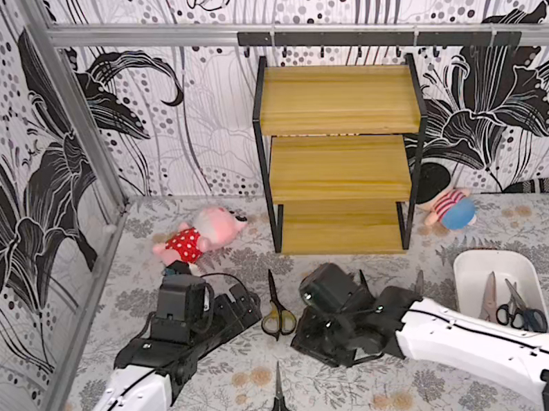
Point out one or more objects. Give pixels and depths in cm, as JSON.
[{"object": "blue pink plush toy", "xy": [455, 210], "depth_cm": 113.8}, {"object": "wooden three tier shelf", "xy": [338, 142], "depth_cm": 113.4}]
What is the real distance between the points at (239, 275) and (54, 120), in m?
0.48
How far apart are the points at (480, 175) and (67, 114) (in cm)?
93.2
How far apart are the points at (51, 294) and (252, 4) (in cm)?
67.8
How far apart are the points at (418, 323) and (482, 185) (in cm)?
75.6
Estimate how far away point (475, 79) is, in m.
1.05
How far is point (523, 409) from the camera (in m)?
0.90
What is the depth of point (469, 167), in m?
1.21
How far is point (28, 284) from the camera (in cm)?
92.1
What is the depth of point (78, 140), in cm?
109.7
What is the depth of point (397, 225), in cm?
117.8
